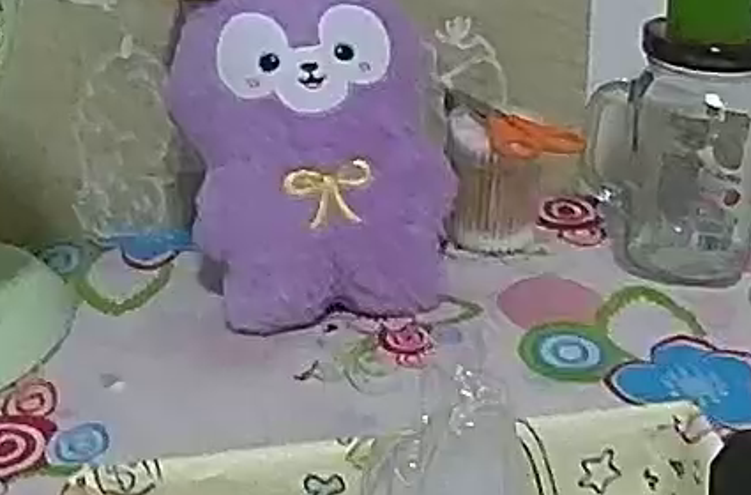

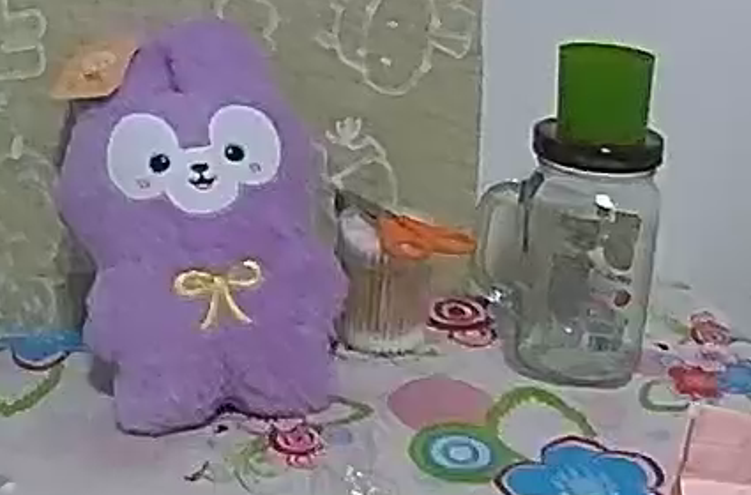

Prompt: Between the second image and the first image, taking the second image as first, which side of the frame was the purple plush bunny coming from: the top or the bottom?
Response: the bottom

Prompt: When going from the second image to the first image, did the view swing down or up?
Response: down

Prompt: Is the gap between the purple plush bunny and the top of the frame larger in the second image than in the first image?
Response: yes

